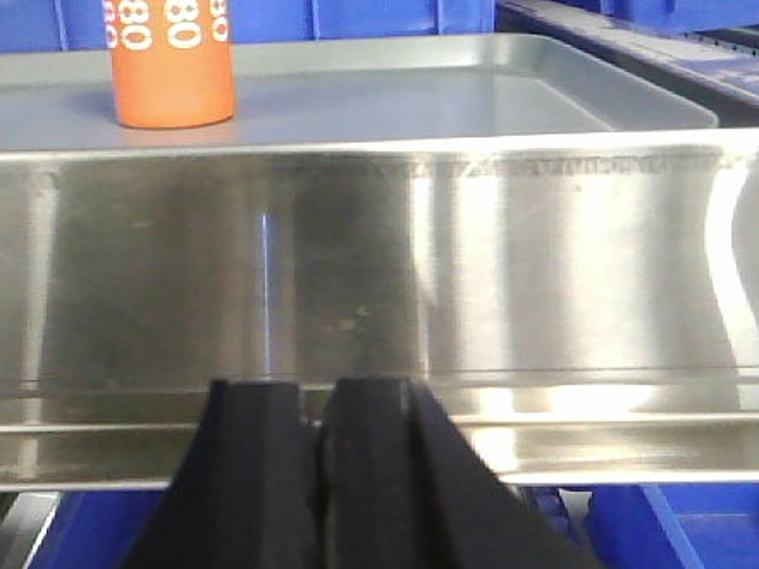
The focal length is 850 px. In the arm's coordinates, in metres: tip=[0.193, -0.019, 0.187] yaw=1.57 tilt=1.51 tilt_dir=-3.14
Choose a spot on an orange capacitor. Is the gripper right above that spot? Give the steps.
Orange capacitor: at (167, 12)
Going straight down, the gripper lands at: (307, 418)
Error right in the picture ≈ -0.046 m
Error up in the picture ≈ 0.210 m
Picture right, in the arm's axes = (cos(yaw), sin(yaw)) = (cos(1.57), sin(1.57)) = (0.001, 1.000)
Picture up, in the arm's axes = (-sin(yaw), cos(yaw)) = (-1.000, 0.001)
Move = error right × picture right + error up × picture up = -0.046 × (0.001, 1.000) + 0.210 × (-1.000, 0.001) = (-0.210, -0.046) m
New position = tip + move = (0.193, -0.019) + (-0.210, -0.046) = (-0.017, -0.065) m
Distance to move = √((-0.210)² + (-0.046)²) = 0.215 m
Lined up (within 0.02 m)? 0.215 ≥ 0.02, so no
